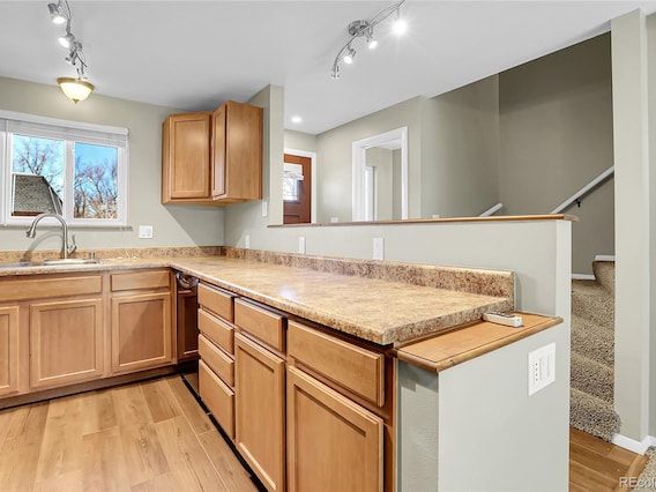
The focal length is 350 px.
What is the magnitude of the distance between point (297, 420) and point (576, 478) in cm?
143

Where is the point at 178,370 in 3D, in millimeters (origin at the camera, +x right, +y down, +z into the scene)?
(-1215, 1008, 2825)

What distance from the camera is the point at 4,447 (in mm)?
1836

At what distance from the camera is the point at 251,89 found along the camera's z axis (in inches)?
117

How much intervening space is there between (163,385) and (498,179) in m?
3.93

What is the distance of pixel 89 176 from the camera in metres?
3.04

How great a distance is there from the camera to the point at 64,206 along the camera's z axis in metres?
2.92

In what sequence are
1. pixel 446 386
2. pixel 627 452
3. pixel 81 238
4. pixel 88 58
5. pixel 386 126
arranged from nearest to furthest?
pixel 446 386, pixel 627 452, pixel 88 58, pixel 81 238, pixel 386 126

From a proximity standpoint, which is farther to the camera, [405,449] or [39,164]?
[39,164]

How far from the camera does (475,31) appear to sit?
217 centimetres

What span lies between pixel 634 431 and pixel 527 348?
1.49 m

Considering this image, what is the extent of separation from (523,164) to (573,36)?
1785 millimetres

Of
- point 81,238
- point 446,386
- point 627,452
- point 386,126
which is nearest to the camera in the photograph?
point 446,386

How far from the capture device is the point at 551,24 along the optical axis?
209 cm

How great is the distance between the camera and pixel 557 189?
11.9 feet

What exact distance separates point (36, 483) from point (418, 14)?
9.95 feet

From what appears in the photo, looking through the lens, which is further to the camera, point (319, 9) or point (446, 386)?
point (319, 9)

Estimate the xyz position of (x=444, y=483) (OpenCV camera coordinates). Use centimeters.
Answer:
(27, 55, 82)

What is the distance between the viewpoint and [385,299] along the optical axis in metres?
1.26

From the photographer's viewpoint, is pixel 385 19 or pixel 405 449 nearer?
pixel 405 449

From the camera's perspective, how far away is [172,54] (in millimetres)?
2392

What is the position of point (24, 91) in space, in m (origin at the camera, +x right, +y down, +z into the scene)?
(-2.41, -1.22, 2.75)

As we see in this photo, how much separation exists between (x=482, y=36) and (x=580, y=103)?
1.87m
